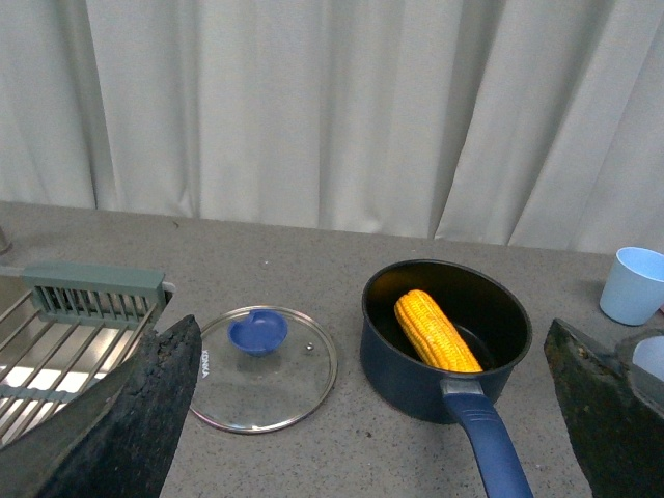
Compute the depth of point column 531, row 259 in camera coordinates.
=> It's 67.7 cm away.
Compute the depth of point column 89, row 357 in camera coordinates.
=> It's 53.0 cm away.
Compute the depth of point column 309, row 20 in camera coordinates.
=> It's 53.4 cm away.
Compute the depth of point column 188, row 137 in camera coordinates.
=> It's 65.5 cm away.
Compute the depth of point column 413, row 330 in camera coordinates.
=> It's 44.6 cm away.
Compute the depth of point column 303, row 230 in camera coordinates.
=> It's 70.7 cm away.
